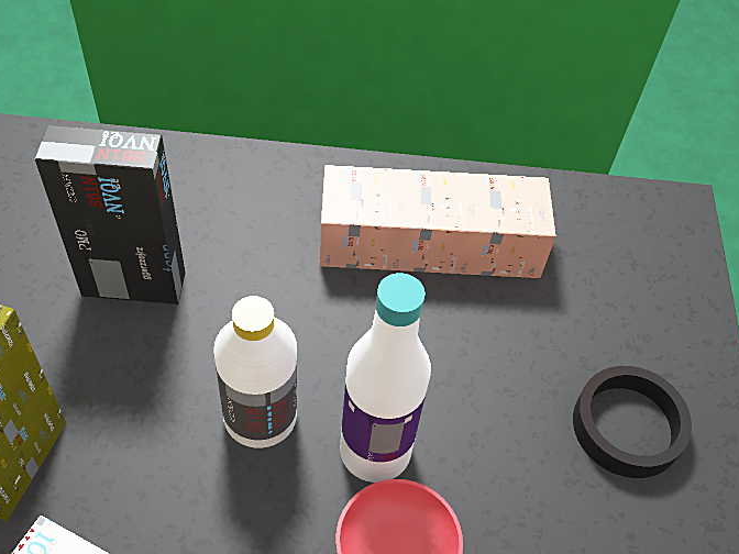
Question: Distance from the spot at [397, 454] to the box at [113, 212]? No need to be exact.
Answer: 12 inches.

Question: Compute the norm of the vector from the spot at [309, 284] to the bottle at [256, 374]. No need to be exact.
Answer: 8 inches.

Question: Please determine how far apart the spot at [390, 364] and the spot at [648, 364] are. No need to be exact.
Answer: 13 inches.

Question: Compute the depth of the spot at [111, 62] in camera coordinates. No need to be exact.
Answer: 52 inches.

Question: Who is nearer to the camera, the spot at [390, 364] or the spot at [309, 284]?
Answer: The spot at [390, 364].

Question: Distance, the spot at [131, 40] to the spot at [279, 436]? No need to be exact.
Answer: 30 inches.

Question: i need the depth for the box at [113, 212]
No need to be exact.
Answer: 29 inches.

